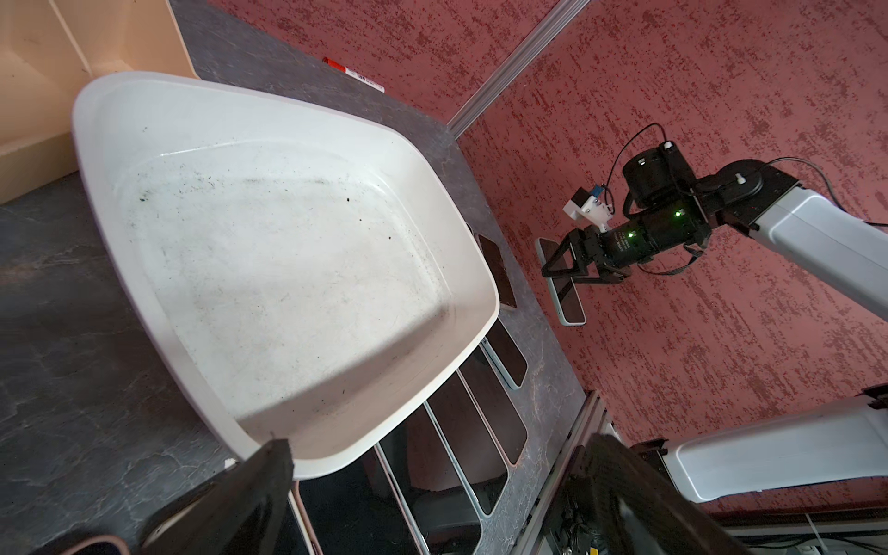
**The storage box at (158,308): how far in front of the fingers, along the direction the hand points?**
2.7 in more.

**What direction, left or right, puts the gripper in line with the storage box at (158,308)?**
Looks like left.

